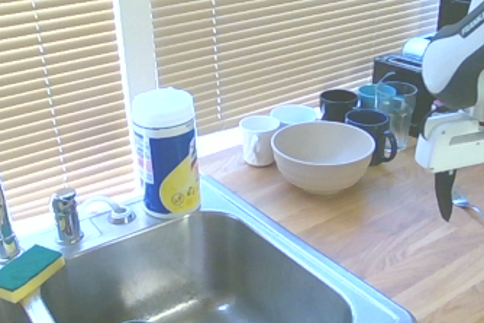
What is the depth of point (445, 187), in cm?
83.2
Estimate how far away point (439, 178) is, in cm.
84.0
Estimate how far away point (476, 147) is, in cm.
80.7
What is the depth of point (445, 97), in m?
0.671
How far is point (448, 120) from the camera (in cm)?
78.6
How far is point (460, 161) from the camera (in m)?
0.810
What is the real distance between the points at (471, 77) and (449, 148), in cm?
19.0
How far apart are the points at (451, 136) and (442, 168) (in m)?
0.048
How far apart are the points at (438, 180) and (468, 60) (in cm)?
28.0
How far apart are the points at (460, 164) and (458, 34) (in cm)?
25.2
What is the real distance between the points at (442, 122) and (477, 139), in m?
0.066
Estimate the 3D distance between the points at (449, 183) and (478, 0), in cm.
26.3
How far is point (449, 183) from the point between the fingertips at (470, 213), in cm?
8.8
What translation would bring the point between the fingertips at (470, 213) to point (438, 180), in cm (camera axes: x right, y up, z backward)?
-6.4, 5.4, 3.4
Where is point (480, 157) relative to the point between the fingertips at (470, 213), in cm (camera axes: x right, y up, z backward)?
-1.6, 9.0, 6.3
